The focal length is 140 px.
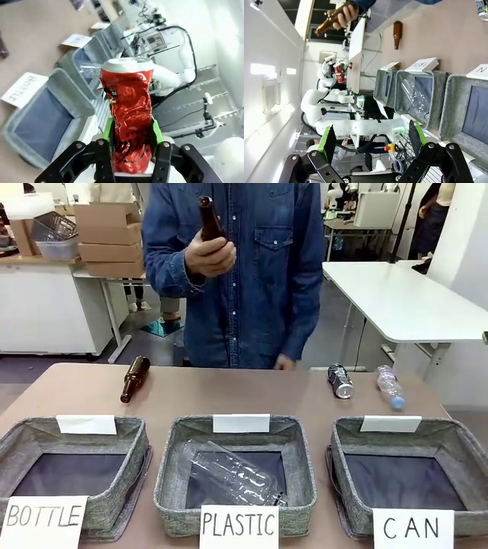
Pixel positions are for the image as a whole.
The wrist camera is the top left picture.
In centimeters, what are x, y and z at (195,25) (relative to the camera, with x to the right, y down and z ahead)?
(186.4, -170.9, 285.8)

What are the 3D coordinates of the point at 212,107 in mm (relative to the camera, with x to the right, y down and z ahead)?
(2164, 333, 2790)

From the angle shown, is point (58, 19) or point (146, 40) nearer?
point (58, 19)

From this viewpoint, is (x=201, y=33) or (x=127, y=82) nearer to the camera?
(x=127, y=82)

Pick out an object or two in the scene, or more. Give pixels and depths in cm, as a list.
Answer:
- crushed red can (129, 114): 13.2 cm

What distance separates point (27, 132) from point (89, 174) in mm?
306

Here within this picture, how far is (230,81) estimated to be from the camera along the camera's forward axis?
8.710 feet

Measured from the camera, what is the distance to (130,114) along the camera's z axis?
13.2 cm

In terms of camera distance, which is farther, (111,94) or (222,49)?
(222,49)

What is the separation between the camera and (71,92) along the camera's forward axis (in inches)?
19.52

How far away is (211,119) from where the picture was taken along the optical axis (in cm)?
75.2

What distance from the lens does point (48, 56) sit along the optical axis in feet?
1.630

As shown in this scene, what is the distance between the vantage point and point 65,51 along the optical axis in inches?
23.43

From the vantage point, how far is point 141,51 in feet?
8.233

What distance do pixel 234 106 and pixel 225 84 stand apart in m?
0.764

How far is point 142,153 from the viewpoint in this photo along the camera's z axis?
0.138m

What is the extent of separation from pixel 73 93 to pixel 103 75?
40.4 centimetres

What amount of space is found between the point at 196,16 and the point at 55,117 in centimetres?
363.6
